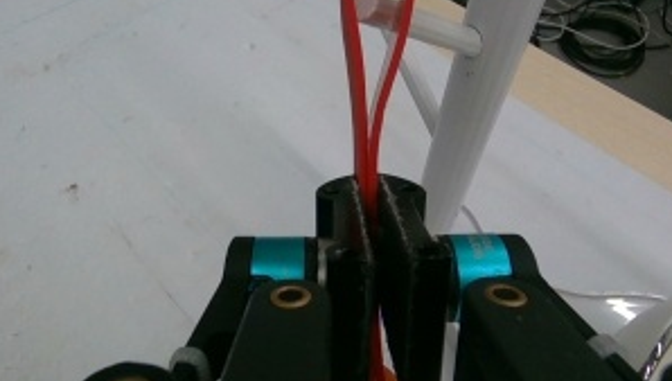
ok so the surface at (499, 89) and the surface at (138, 167), which one is further away from the camera in this shot
Reply in plain English.
=> Probably the surface at (138, 167).
So is the surface at (68, 154) further from the camera than 60 cm, would you say?
=> Nope.
What's the camera depth reading for the surface at (519, 7)? Reply in plain English.
=> 13.3 cm, roughly.
What's the distance from my viewpoint to the surface at (594, 300)? Reply in plain English.
=> Roughly 23.4 cm from the viewpoint.
Which would the camera see as farther away: the surface at (492, 91) or the surface at (109, 339)? Reply in plain English.
=> That's the surface at (109, 339).
what's the real distance the surface at (68, 154) to the surface at (138, 167)
Reply in plain English.
=> Around 4.6 cm, point to point.
